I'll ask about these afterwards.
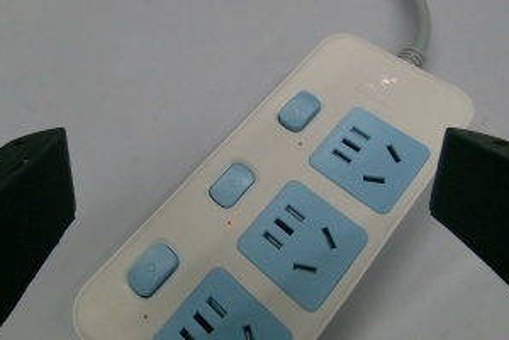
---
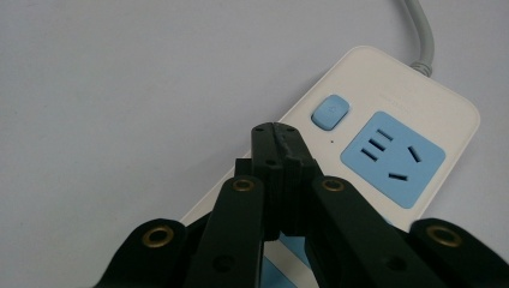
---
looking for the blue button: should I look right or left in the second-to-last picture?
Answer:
Left.
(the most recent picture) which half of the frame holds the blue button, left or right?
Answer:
Right.
